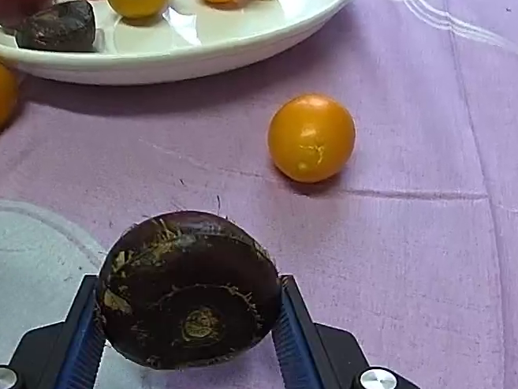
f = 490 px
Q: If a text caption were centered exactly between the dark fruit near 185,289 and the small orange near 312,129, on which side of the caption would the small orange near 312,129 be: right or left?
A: right
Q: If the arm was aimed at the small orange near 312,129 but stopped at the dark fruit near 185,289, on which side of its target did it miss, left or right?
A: left
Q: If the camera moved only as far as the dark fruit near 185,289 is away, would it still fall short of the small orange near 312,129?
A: yes
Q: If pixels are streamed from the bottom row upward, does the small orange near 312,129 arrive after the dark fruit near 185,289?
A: yes
